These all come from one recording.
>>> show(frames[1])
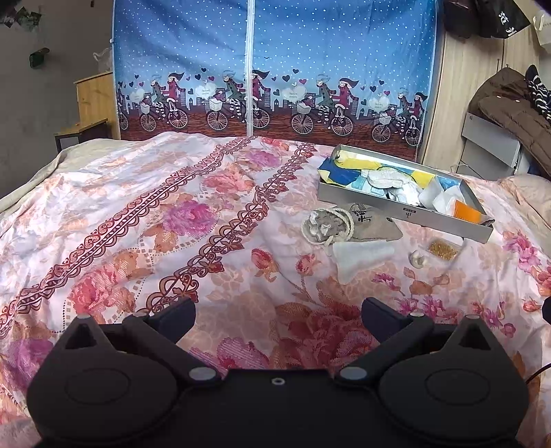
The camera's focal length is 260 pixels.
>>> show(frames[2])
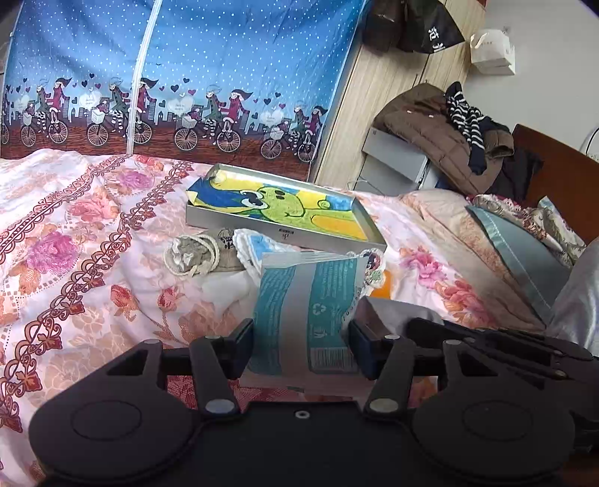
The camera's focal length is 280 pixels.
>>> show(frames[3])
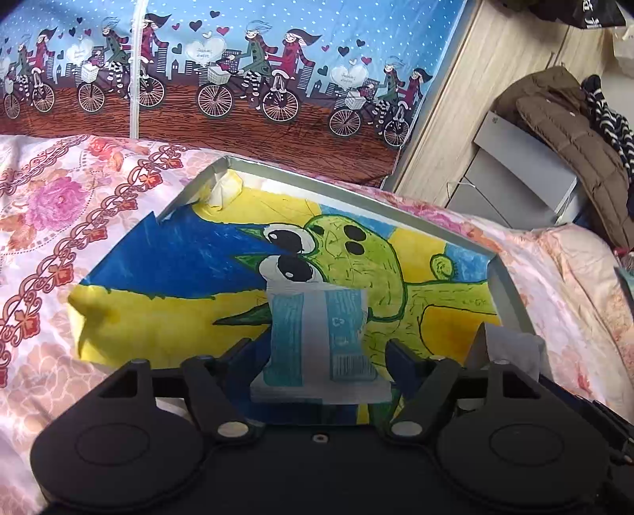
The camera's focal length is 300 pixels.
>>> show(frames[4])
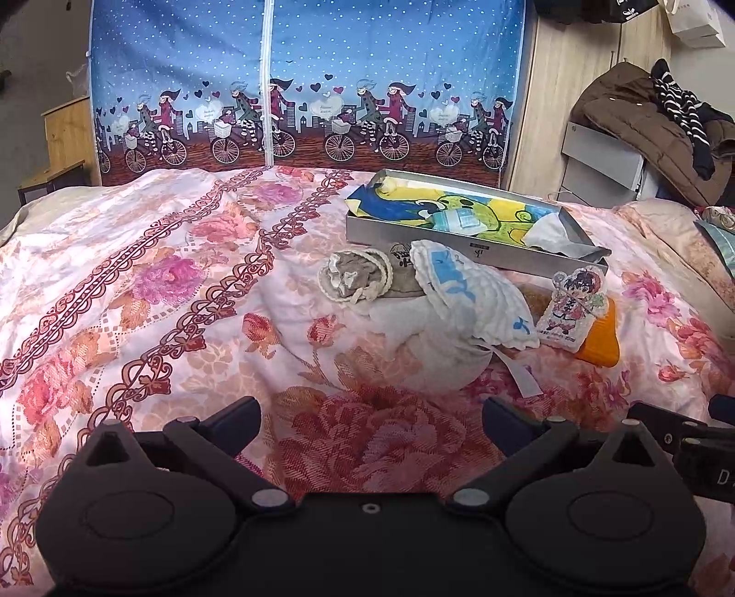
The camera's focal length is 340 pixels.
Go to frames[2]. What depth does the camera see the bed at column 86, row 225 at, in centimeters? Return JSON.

{"answer_cm": 34.2}

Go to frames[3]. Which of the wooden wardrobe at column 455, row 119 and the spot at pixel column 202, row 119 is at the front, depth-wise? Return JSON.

{"answer": "spot at pixel column 202, row 119"}

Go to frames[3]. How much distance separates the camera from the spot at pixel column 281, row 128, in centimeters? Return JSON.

{"answer_cm": 78.4}

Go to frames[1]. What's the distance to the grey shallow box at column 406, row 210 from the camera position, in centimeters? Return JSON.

{"answer_cm": 42.7}

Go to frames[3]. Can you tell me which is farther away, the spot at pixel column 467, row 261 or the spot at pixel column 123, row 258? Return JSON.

{"answer": "spot at pixel column 467, row 261"}

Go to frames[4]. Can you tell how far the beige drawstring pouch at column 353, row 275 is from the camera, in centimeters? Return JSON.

{"answer_cm": 32.7}

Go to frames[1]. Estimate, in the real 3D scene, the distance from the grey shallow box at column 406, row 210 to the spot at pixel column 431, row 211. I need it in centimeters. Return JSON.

{"answer_cm": 4.9}

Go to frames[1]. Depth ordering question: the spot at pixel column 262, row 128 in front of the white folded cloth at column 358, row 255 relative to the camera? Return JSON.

{"answer": false}

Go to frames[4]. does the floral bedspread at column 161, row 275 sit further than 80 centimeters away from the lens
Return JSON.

{"answer": false}

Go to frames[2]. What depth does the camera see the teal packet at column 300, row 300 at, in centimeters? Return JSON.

{"answer_cm": 13.5}

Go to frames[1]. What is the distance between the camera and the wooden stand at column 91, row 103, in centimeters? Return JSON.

{"answer_cm": 125.9}

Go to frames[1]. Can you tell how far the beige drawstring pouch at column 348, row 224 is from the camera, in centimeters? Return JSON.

{"answer_cm": 35.5}

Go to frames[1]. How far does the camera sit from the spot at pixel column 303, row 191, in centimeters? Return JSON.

{"answer_cm": 49.9}

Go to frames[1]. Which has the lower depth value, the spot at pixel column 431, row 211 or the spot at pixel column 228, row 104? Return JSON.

{"answer": "spot at pixel column 431, row 211"}

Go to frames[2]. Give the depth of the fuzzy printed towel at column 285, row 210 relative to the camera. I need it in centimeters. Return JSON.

{"answer_cm": 60.8}

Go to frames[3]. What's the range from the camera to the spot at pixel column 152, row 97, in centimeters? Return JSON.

{"answer_cm": 61.9}

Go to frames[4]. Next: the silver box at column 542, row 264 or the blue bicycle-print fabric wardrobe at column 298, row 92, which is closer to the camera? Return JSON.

{"answer": "silver box"}

